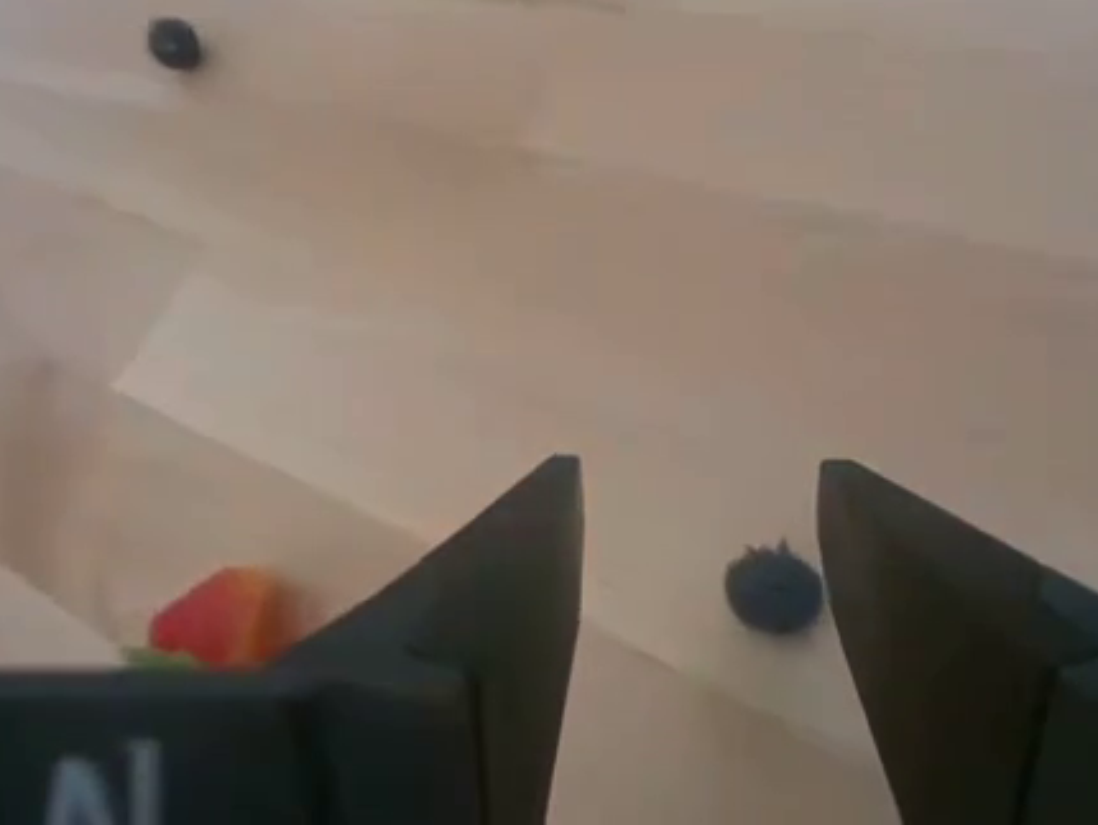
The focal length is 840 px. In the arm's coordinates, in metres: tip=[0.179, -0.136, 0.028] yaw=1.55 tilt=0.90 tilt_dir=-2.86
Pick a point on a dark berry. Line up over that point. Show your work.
Dark berry: pixel (772, 588)
Spot straight below the gripper: (772, 567)
Gap right in the image ≈ 0.000 m
Gap up in the image ≈ -0.004 m
Image right, in the arm's axes = (cos(yaw), sin(yaw)) = (cos(1.55), sin(1.55)) = (0.021, 1.000)
Image up, in the arm's axes = (-sin(yaw), cos(yaw)) = (-1.000, 0.021)
Move = gap right · image right + gap up · image up = 0.000 · (0.021, 1.000) + (-0.004) · (-1.000, 0.021) = (0.004, 0.000) m
New position = tip + move = (0.179, -0.136) + (0.004, 0.000) = (0.183, -0.136) m
Length of the move = √(0.004² + 0.000²) = 0.004 m
Lined up already (within 0.02 m)? 0.004 < 0.02, so yes
